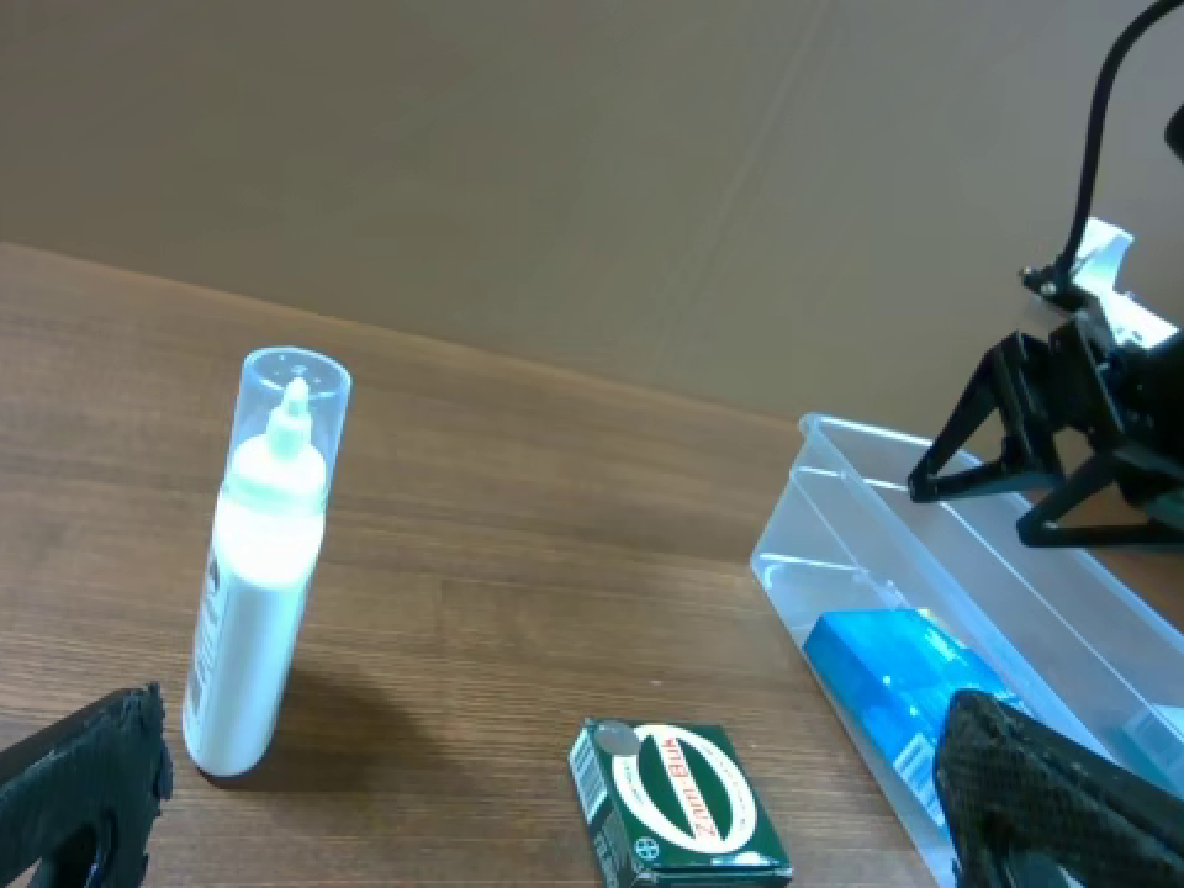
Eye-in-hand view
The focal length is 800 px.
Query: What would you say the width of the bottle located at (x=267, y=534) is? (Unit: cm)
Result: 2.8
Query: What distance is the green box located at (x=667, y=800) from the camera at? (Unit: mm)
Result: 281
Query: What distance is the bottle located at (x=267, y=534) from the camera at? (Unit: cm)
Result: 21.8
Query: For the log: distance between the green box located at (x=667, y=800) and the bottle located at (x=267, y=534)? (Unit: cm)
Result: 16.7
